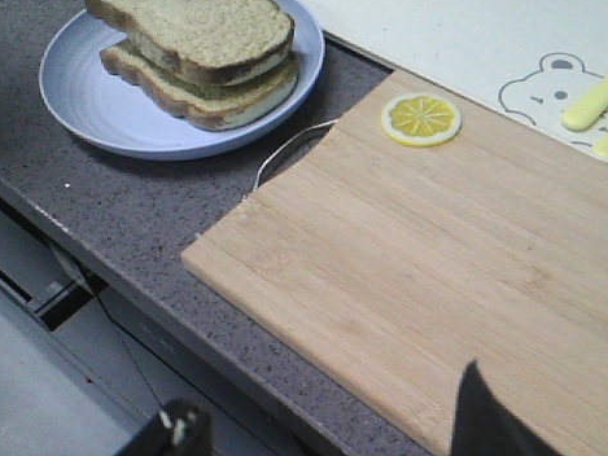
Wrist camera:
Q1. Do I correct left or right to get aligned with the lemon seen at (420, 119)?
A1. Right.

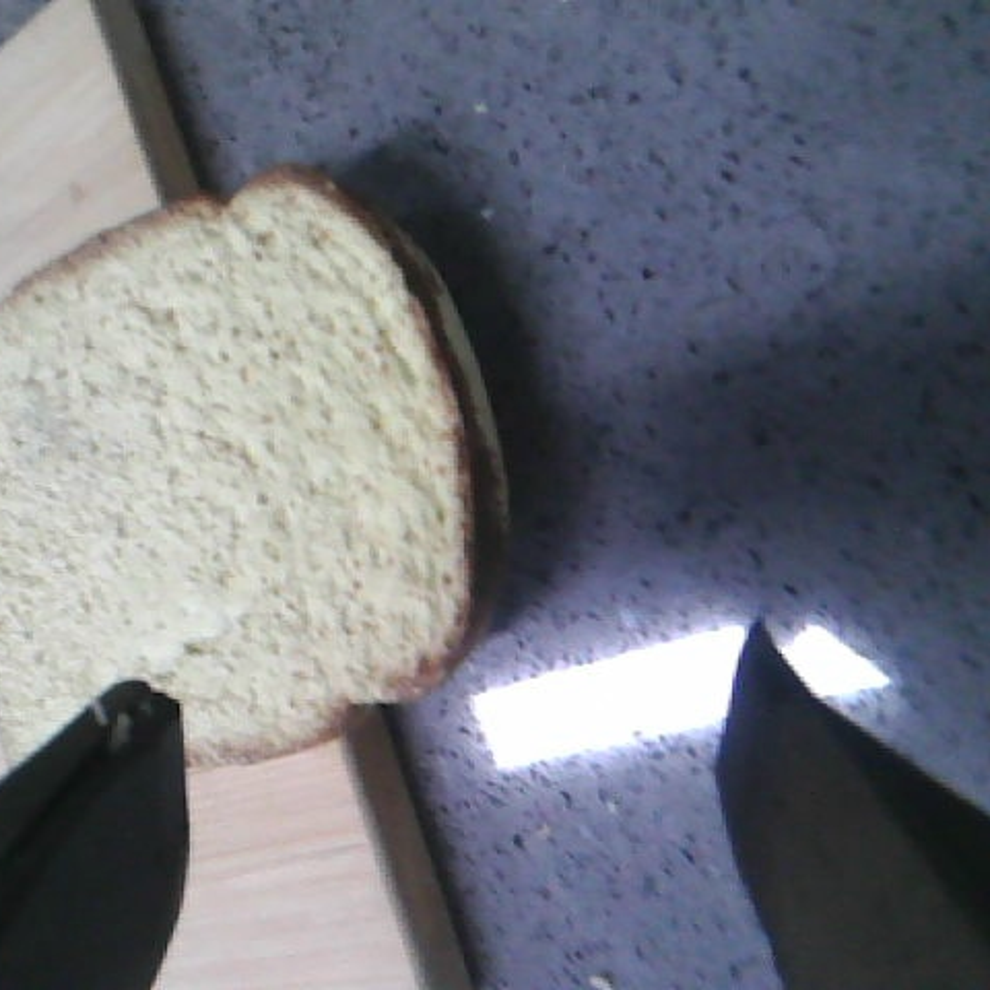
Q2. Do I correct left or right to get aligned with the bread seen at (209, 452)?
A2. Left.

